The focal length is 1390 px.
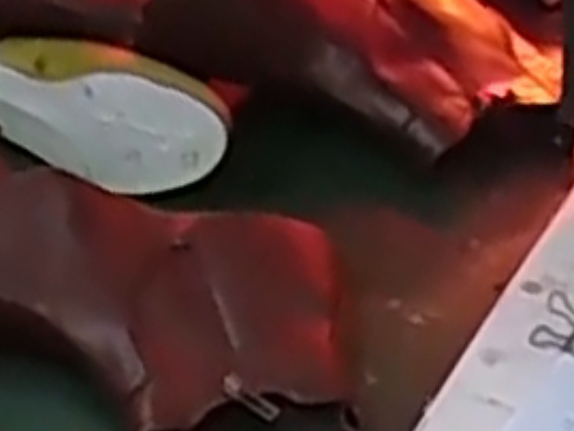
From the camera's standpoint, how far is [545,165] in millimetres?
875

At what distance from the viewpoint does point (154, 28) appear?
2.932 ft

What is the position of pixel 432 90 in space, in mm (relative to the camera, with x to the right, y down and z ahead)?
(93, -80, 894)

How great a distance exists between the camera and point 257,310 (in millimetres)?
752

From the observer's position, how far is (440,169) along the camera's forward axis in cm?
88.0

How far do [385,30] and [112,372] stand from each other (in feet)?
1.04

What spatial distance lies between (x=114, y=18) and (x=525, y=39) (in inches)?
11.53

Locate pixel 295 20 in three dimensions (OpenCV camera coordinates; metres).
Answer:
(0.006, -0.125, 0.905)

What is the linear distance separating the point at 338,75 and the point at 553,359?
0.29m

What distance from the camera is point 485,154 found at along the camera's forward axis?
879 millimetres

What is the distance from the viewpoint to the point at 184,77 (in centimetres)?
88.8

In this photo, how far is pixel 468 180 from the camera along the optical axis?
34.56 inches

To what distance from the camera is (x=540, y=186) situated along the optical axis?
86.8 cm

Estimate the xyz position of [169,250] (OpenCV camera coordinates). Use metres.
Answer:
(-0.065, 0.020, 0.785)

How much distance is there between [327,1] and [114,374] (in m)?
0.31

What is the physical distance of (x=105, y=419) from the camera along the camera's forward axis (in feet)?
2.38
